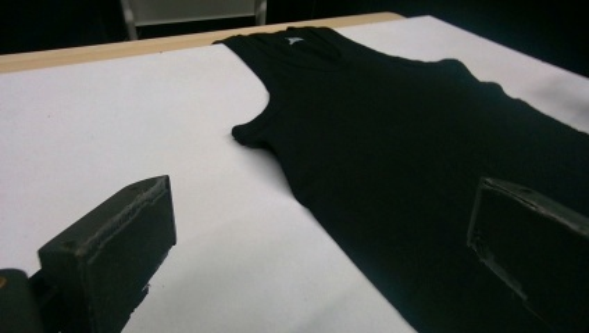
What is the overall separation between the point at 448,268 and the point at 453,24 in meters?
0.687

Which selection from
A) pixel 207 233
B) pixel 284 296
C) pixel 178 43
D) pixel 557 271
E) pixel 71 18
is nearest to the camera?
pixel 557 271

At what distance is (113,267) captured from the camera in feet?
0.204

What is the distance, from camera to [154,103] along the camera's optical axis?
298 mm

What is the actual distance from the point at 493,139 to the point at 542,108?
6.19 inches

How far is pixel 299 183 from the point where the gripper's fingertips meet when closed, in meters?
0.124

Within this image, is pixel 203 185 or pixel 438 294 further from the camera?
pixel 203 185

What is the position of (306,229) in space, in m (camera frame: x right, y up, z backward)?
(0.008, -0.044, -0.213)

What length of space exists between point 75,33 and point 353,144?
1.438m

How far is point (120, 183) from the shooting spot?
0.220 metres

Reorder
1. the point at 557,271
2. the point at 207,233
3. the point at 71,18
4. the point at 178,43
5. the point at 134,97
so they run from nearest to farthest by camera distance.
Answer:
the point at 557,271 → the point at 207,233 → the point at 134,97 → the point at 178,43 → the point at 71,18

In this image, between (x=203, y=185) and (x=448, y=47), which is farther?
(x=448, y=47)

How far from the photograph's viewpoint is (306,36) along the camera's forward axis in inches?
18.59

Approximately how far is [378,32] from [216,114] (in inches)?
15.27

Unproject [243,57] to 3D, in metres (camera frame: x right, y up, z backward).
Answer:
(-0.066, 0.143, -0.393)

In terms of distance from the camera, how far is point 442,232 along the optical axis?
0.737 ft

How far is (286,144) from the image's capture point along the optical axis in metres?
0.270

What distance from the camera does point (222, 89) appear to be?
0.334 meters

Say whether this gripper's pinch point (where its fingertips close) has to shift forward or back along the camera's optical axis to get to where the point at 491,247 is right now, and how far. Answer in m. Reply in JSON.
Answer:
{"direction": "back", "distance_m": 0.034}

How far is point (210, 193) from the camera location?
225 mm

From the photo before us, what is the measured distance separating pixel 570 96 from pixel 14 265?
660 mm

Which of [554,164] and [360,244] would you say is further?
[554,164]

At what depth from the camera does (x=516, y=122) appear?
0.358 metres

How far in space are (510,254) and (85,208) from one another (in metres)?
0.232

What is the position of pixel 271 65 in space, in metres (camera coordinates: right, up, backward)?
(-0.029, 0.128, -0.383)

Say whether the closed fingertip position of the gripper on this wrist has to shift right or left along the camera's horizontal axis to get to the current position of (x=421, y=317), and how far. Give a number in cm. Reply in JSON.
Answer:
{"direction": "right", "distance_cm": 6.5}

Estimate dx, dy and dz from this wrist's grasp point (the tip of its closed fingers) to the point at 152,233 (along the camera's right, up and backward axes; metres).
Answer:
(-0.046, -0.010, 0.036)
